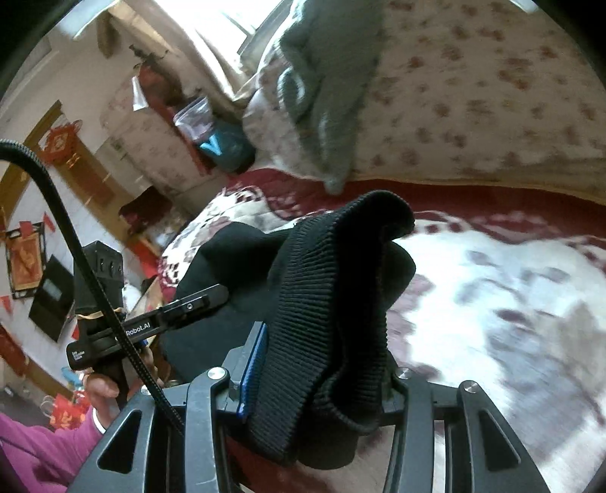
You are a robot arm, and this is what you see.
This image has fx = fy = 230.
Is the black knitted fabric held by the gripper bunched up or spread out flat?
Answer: Bunched up
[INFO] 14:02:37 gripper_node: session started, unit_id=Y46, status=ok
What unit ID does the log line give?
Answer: Y46
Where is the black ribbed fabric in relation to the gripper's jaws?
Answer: The black ribbed fabric is between the gripper's jaws.
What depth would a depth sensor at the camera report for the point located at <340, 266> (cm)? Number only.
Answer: 8.1
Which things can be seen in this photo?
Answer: A black ribbed garment, gripper jaws, a second handheld gripper, a black cable, a hand with a purple sleeve, a floral blanket and red decorations on the wall are in view.
